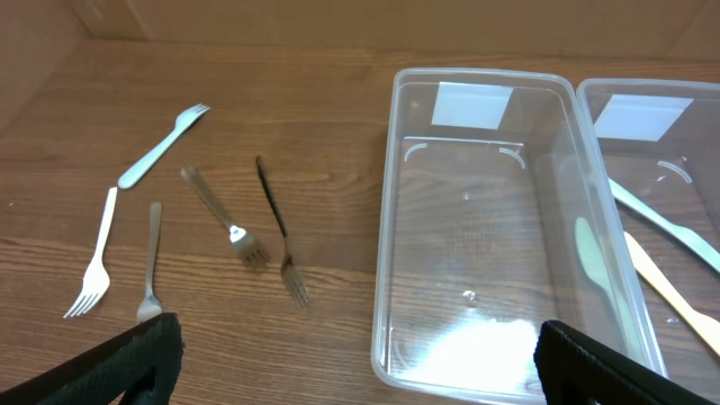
If I widen the canvas only on the side where the white plastic utensil at (703, 324) lies relative to the gripper, do I extend the right or left edge? right
In a pixel editor, which arrow, right or left, would you hold to drag a marker placed on the pale plastic fork at (96, 280) over to the white plastic utensil at (703, 324)? right
Which image half, right or left, should the arm drop a lid in so it shares a side with the pale plastic fork at (96, 280)? left
